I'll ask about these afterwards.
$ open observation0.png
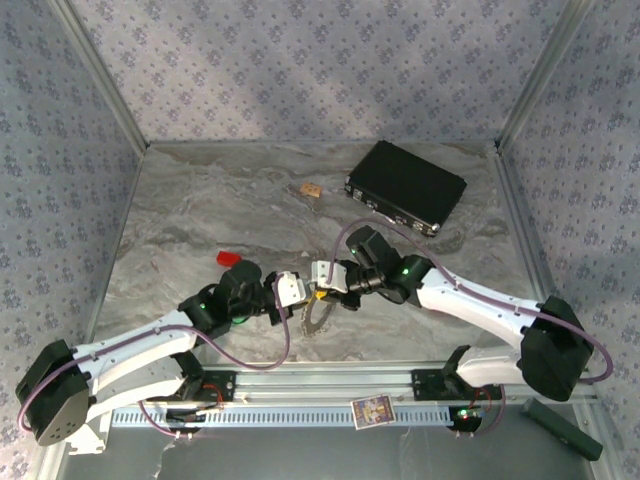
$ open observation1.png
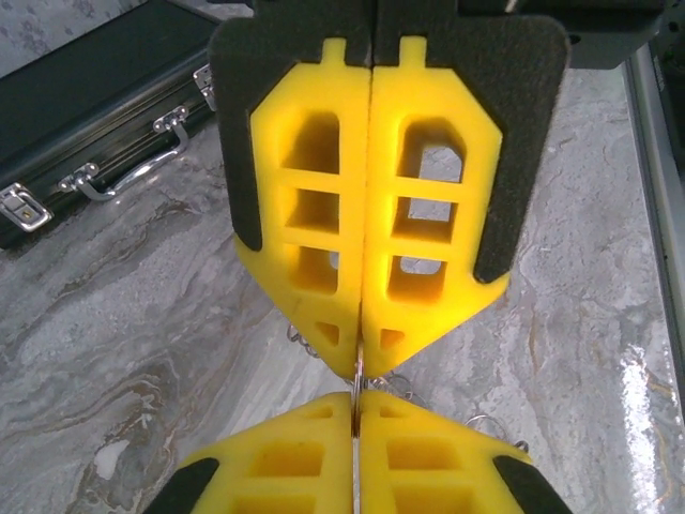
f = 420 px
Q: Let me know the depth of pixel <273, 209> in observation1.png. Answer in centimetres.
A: roughly 7.7 cm
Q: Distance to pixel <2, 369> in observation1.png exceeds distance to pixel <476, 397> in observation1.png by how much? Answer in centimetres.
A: roughly 7.9 cm
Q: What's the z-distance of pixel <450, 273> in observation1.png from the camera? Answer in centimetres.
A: roughly 7.4 cm
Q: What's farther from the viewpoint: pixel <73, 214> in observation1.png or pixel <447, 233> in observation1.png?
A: pixel <73, 214> in observation1.png
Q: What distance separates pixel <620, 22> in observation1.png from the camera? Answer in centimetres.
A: roughly 8.7 cm
